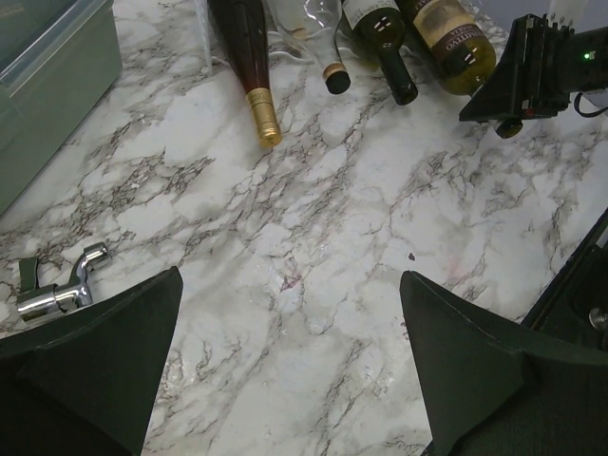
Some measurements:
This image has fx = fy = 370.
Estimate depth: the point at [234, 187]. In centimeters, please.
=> 42.6cm
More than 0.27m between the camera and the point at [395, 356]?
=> yes
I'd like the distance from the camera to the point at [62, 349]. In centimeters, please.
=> 7.6cm
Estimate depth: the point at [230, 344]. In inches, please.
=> 14.2in
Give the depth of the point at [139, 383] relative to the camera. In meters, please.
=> 0.112m
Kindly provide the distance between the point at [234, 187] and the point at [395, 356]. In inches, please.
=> 10.0in
